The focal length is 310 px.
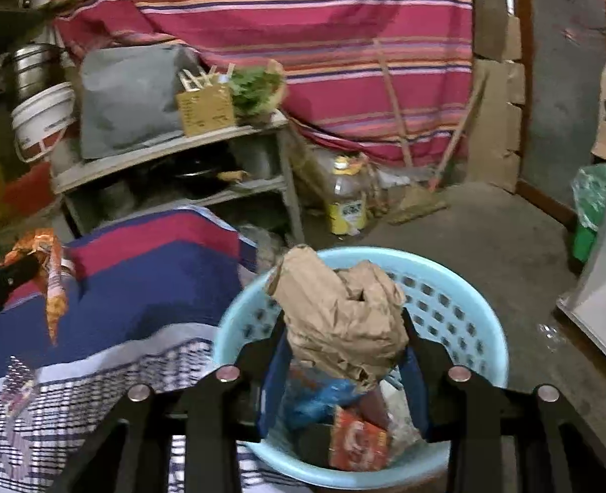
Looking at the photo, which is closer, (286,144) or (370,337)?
(370,337)

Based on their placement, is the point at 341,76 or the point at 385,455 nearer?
the point at 385,455

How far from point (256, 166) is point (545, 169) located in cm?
130.6

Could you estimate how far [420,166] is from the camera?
54.19 inches

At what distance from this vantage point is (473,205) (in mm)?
1306

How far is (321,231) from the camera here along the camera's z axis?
1.269m

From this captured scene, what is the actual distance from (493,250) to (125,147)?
1378 millimetres

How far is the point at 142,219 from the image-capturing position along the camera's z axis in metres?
0.508

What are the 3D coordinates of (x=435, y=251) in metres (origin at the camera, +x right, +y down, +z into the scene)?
(0.503, 0.023, 1.096)

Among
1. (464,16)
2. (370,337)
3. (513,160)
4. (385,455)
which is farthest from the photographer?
(513,160)

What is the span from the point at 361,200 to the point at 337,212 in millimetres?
104

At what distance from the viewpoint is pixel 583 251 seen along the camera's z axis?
665mm

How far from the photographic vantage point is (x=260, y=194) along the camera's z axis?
1131 millimetres

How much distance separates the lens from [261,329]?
311 millimetres

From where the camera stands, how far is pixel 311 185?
119.3 cm

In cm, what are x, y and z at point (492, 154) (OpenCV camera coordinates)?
(98.6, -48.7, 134.2)

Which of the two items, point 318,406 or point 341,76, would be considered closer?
point 318,406

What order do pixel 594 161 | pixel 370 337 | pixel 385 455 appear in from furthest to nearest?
pixel 594 161
pixel 385 455
pixel 370 337

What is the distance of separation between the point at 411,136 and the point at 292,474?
4.642 ft

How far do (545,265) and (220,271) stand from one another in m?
1.134

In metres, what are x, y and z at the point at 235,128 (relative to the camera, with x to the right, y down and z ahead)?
(-0.191, -0.318, 0.787)

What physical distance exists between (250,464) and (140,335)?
0.184 meters

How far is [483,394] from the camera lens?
0.060 m
